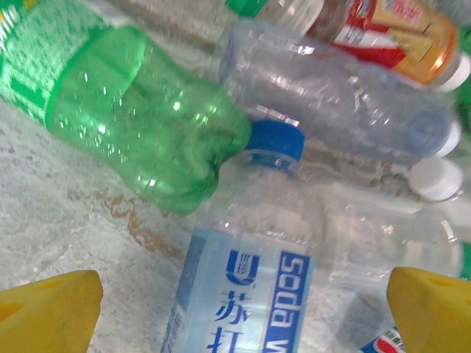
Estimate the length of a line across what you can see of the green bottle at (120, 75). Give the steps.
Real span ~ 5.3 cm
Edges: (71, 144), (148, 38)
Apparent span = sqrt((148 - 71)**2 + (144 - 38)**2) = 131 px
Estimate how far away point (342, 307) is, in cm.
20.4
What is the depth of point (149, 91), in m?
0.110
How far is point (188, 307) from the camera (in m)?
0.125
